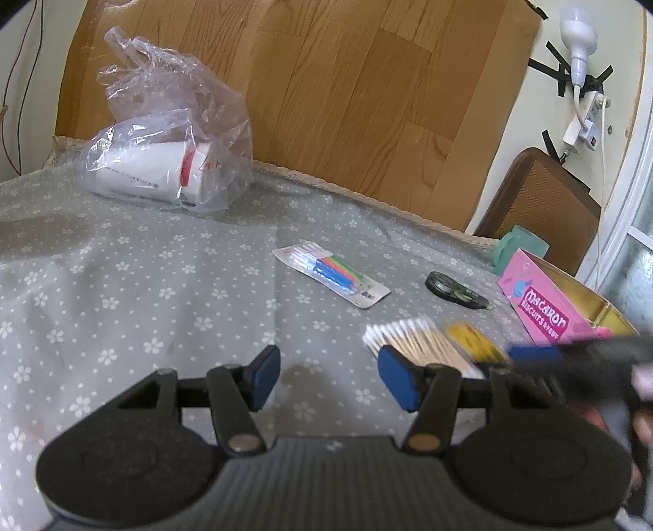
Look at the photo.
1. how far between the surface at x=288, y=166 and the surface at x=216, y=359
approx 33.3cm
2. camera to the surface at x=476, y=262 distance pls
Maybe 48.9cm.
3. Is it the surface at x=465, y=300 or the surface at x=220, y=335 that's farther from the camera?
I'd go with the surface at x=465, y=300.
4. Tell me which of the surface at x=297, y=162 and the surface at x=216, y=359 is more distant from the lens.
The surface at x=297, y=162 is the farther one.
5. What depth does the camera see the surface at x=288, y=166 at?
41.7cm from the camera.
